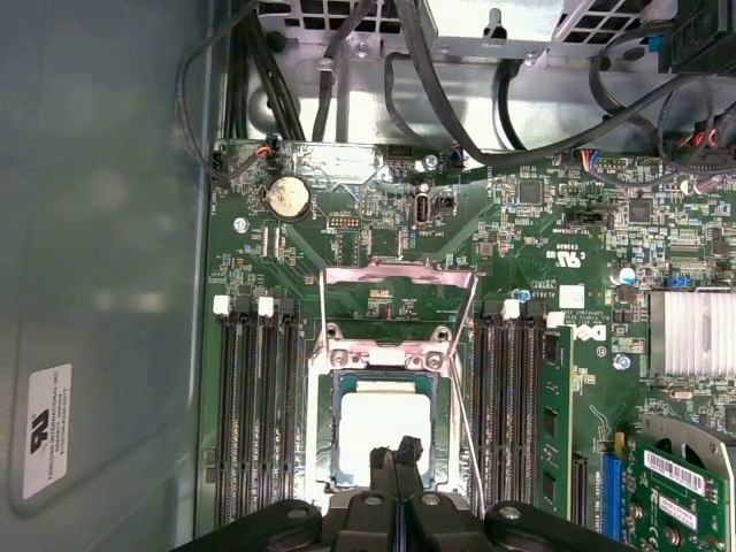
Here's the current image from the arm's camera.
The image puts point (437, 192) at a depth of 0.234m.
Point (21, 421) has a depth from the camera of 0.105m.
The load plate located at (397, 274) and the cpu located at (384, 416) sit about 0.070m from each other.
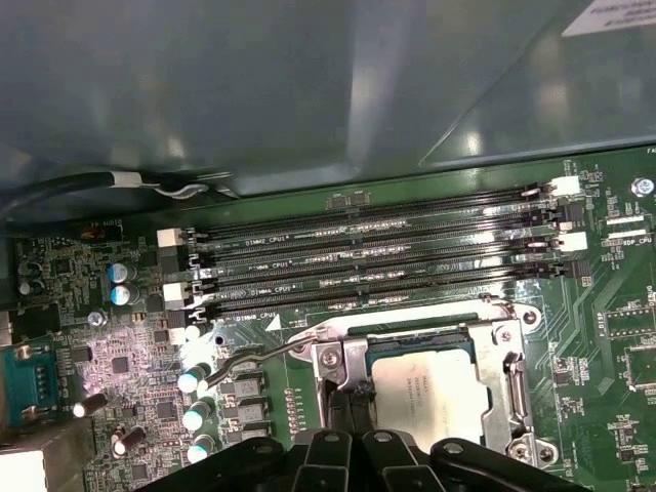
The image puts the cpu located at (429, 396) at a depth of 0.158m.
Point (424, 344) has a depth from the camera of 0.161m.
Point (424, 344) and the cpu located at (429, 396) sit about 0.020m from each other.
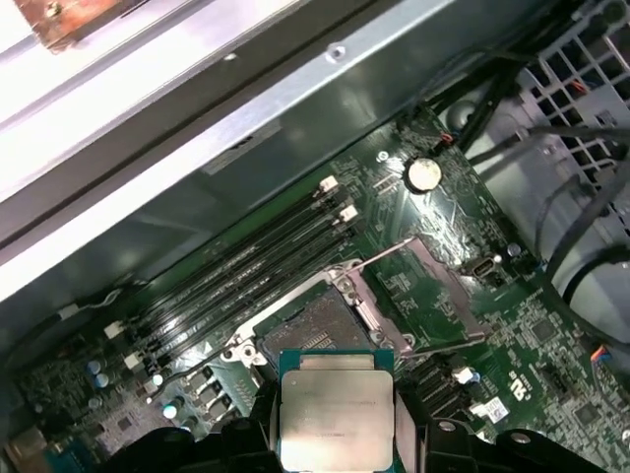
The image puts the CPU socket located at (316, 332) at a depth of 0.237m.
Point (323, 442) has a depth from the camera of 0.147m.
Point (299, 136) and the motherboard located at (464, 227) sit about 0.136m from each other.
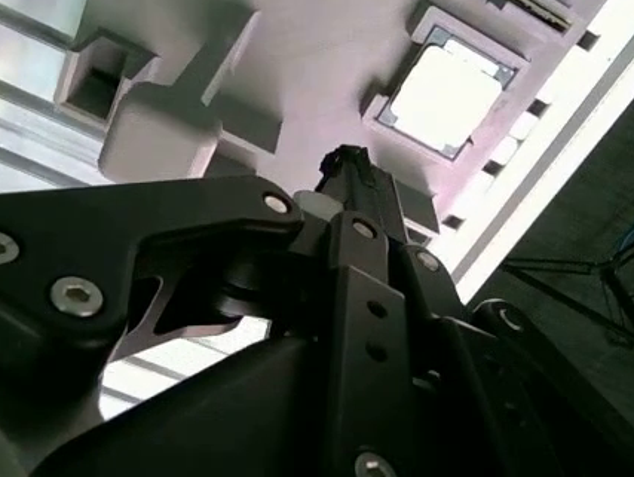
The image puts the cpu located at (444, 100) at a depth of 0.284m.
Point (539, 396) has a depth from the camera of 0.107m.
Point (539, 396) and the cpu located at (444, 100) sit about 0.203m from each other.
